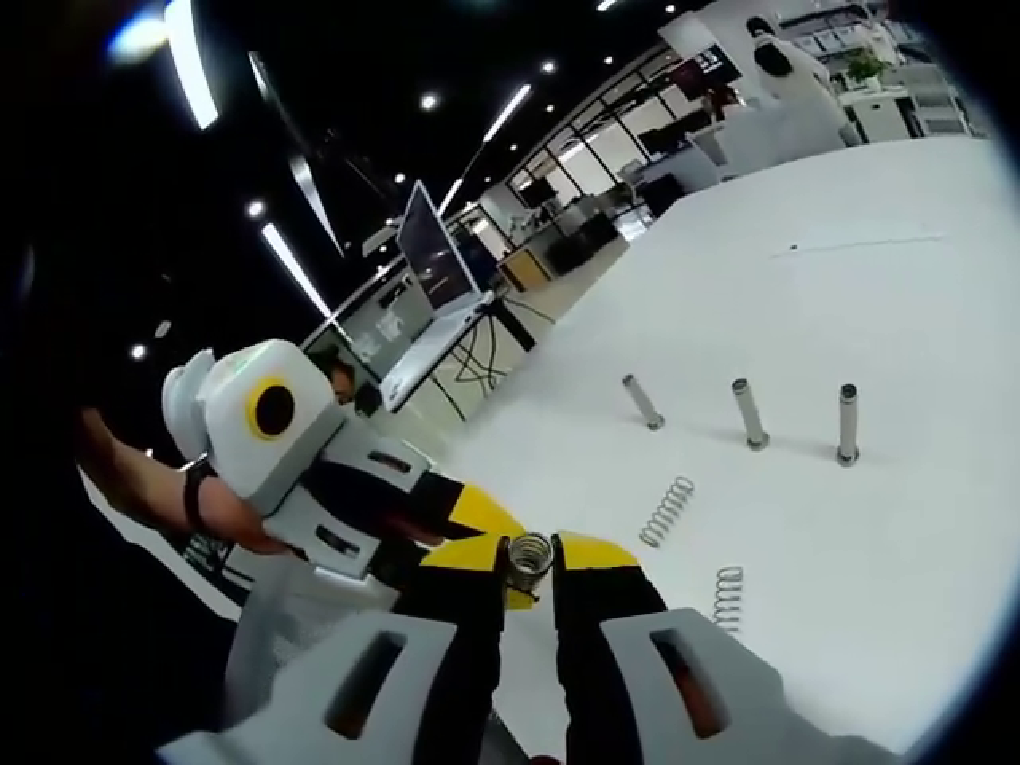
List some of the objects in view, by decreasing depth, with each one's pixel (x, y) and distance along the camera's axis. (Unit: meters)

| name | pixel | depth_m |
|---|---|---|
| white chair | [630, 172] | 4.192 |
| laptop | [443, 274] | 0.621 |
| metal pin | [652, 418] | 0.283 |
| metal pin | [757, 439] | 0.194 |

